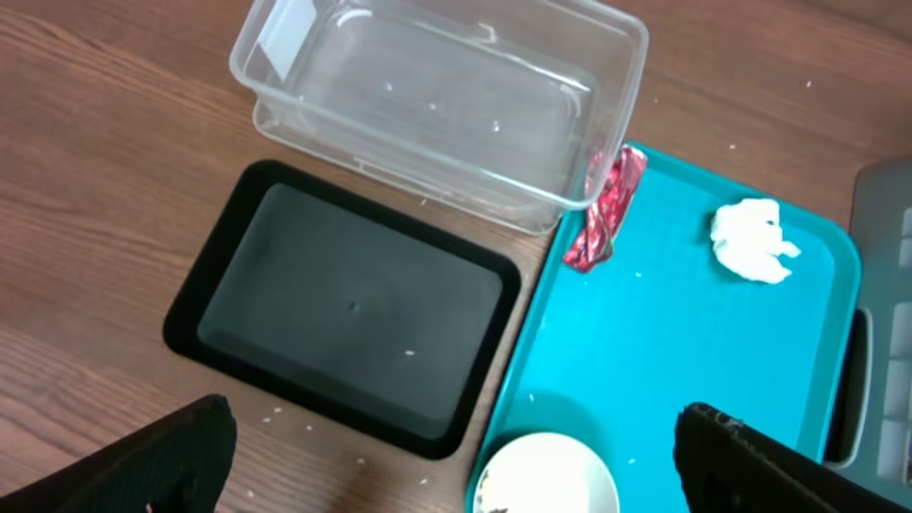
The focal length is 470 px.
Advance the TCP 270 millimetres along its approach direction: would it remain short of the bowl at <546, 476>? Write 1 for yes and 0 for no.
0
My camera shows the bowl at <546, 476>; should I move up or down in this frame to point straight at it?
down
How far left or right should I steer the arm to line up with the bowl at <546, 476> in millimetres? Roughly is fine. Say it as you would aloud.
seventy-nine millimetres to the right
